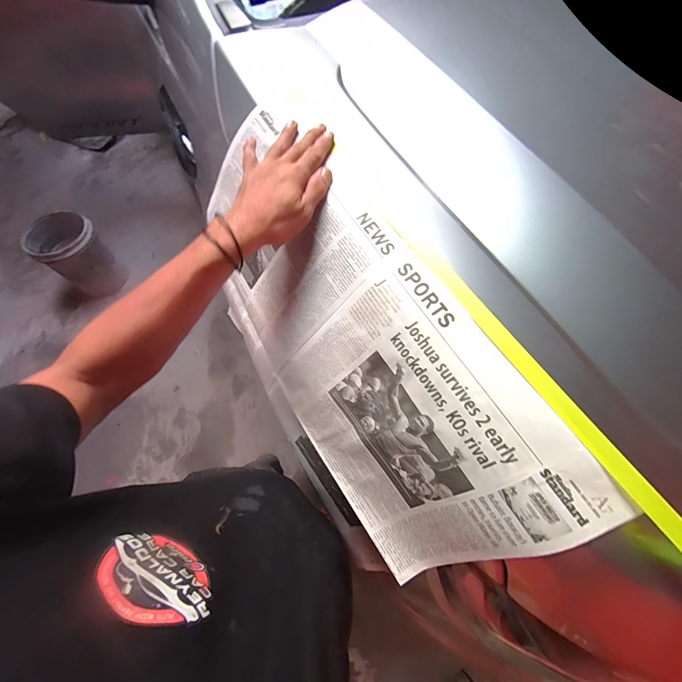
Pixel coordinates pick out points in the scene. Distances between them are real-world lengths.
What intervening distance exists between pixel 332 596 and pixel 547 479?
276 millimetres

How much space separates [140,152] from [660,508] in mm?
2869

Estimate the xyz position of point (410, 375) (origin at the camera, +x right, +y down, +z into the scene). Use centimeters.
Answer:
(7.6, 3.8, 33.6)

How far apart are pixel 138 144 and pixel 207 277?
2491 mm

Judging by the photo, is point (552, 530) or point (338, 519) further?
point (338, 519)

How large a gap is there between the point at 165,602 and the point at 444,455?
0.26 meters

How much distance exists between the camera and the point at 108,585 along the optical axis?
19.0 centimetres

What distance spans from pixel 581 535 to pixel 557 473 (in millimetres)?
52

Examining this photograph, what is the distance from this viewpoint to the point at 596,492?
267 millimetres

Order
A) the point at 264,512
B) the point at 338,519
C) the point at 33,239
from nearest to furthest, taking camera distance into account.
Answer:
the point at 264,512, the point at 338,519, the point at 33,239

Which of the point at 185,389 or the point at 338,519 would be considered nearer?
the point at 338,519

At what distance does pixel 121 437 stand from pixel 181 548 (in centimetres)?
140.3

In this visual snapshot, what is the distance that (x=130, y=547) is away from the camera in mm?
225

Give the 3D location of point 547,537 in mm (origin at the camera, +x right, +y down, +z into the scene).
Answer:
(187, 178, 278)

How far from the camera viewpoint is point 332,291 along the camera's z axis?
0.39 m

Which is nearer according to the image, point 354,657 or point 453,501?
point 453,501

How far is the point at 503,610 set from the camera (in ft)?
1.19

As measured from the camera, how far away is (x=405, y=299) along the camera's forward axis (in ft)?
1.10

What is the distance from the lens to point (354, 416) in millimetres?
394

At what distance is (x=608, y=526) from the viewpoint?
26.1cm

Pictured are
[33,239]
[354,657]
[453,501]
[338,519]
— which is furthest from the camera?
[33,239]

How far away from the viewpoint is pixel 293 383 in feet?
1.45

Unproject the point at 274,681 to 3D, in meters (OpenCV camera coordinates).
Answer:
(-0.048, 0.246, 0.223)
